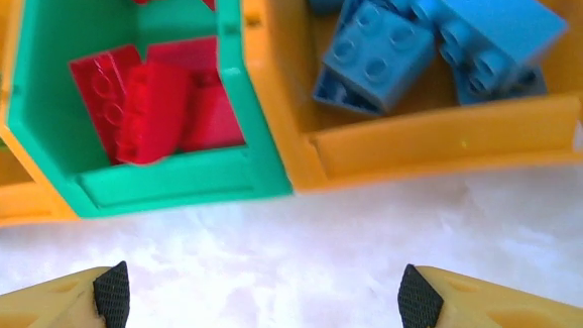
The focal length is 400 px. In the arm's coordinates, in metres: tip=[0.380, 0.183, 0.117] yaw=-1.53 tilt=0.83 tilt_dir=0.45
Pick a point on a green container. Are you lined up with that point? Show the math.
Green container: pixel (77, 16)
Going straight down, the gripper lands at: (351, 271)
Error right in the picture ≈ -0.132 m
Error up in the picture ≈ 0.135 m
Picture right, in the arm's axes = (cos(yaw), sin(yaw)) = (cos(-1.53), sin(-1.53)) = (0.041, -0.999)
Picture up, in the arm's axes = (-sin(yaw), cos(yaw)) = (0.999, 0.041)
Move = error right × picture right + error up × picture up = -0.132 × (0.041, -0.999) + 0.135 × (0.999, 0.041) = (0.129, 0.137) m
Goal = tip + move = (0.380, 0.183) + (0.129, 0.137) = (0.509, 0.320) m
Length of the move = √(0.129² + 0.137²) = 0.188 m
Lined up (within 0.02 m)? 0.188 ≥ 0.02, so no
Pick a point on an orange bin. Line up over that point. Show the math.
Orange bin: pixel (331, 147)
Going straight down, the gripper lands at: (351, 271)
Error right in the picture ≈ 0.005 m (measured parallel to the ground, though from here the point appears left of the landing spot)
Error up in the picture ≈ 0.048 m
Picture right, in the arm's axes = (cos(yaw), sin(yaw)) = (cos(-1.53), sin(-1.53)) = (0.041, -0.999)
Picture up, in the arm's axes = (-sin(yaw), cos(yaw)) = (0.999, 0.041)
Move = error right × picture right + error up × picture up = 0.005 × (0.041, -0.999) + 0.048 × (0.999, 0.041) = (0.048, -0.003) m
Goal = tip + move = (0.380, 0.183) + (0.048, -0.003) = (0.428, 0.180) m
Length of the move = √(0.048² + (-0.003)²) = 0.048 m
Lined up already (within 0.02 m)? 0.048 ≥ 0.02, so no
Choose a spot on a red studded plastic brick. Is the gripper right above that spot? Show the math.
Red studded plastic brick: pixel (157, 92)
Going straight down, the gripper lands at: (351, 271)
Error right in the picture ≈ -0.069 m
Error up in the picture ≈ 0.078 m
Picture right, in the arm's axes = (cos(yaw), sin(yaw)) = (cos(-1.53), sin(-1.53)) = (0.041, -0.999)
Picture up, in the arm's axes = (-sin(yaw), cos(yaw)) = (0.999, 0.041)
Move = error right × picture right + error up × picture up = -0.069 × (0.041, -0.999) + 0.078 × (0.999, 0.041) = (0.075, 0.072) m
Goal = tip + move = (0.380, 0.183) + (0.075, 0.072) = (0.455, 0.255) m
Length of the move = √(0.075² + 0.072²) = 0.104 m
Lined up (within 0.02 m)? 0.104 ≥ 0.02, so no
